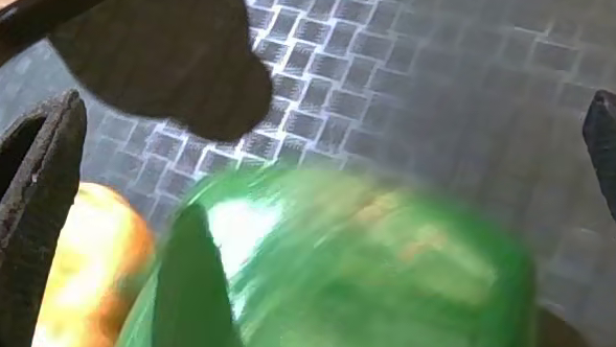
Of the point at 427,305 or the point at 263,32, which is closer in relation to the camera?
the point at 427,305

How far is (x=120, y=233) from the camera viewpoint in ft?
0.552

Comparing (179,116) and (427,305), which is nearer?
(427,305)

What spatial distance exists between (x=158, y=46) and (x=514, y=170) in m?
0.127

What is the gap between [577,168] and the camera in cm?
18.4

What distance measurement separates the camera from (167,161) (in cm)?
22.0

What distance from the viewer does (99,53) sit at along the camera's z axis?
0.794ft

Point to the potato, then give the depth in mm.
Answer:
(83, 337), 157 mm

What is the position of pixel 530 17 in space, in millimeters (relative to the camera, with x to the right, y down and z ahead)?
(66, -47, 200)

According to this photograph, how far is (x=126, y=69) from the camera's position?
0.236 m

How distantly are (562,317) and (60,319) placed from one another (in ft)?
0.405

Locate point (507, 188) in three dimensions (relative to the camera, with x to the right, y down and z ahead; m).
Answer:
(0.054, 0.004, 0.187)

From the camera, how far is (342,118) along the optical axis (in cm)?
20.7

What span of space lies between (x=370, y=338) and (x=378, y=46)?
4.41 inches

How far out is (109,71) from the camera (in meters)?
0.238

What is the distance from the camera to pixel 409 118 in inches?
7.92
